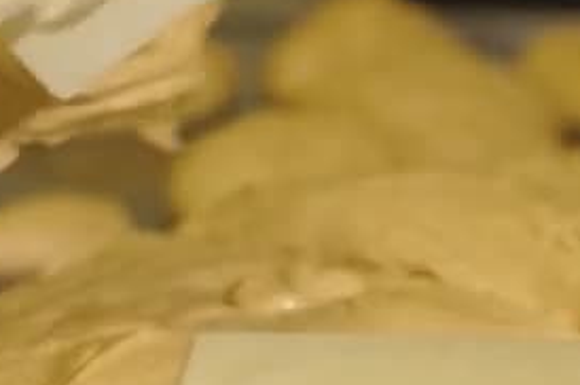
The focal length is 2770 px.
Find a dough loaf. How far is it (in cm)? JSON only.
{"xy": [39, 235], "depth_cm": 140.8}
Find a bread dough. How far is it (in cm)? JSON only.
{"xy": [407, 81], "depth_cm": 155.8}
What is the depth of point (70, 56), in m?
1.105
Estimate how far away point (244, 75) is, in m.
1.641
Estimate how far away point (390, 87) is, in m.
1.558
